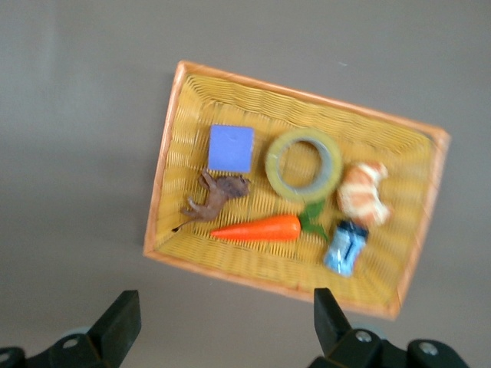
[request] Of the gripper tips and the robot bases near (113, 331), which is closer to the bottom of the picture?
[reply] the robot bases near (113, 331)
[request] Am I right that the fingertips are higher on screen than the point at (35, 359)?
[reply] yes
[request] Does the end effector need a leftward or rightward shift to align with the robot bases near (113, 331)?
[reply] left
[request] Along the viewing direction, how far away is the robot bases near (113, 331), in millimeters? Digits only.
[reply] 119
